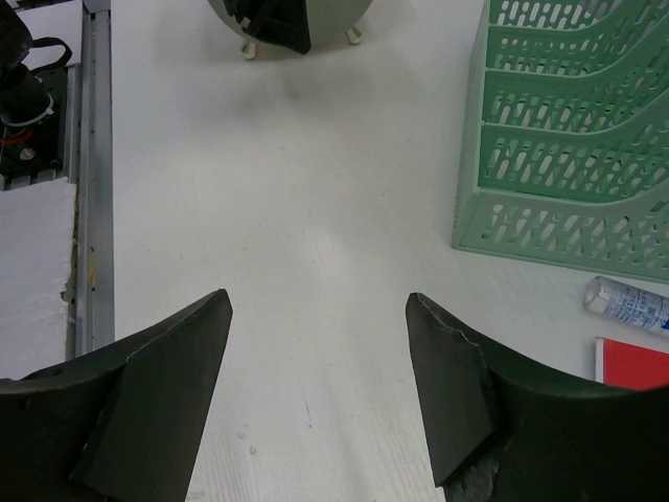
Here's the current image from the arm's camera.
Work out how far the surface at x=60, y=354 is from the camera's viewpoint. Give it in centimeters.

36.8 centimeters.

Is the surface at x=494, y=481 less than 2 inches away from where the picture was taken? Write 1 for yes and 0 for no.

0

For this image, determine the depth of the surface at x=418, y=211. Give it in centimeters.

43.2 centimeters.

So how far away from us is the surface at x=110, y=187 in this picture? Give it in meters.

0.485 meters.

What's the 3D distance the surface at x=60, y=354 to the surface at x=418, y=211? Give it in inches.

14.5 inches.

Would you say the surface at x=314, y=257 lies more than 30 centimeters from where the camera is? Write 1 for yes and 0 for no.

1

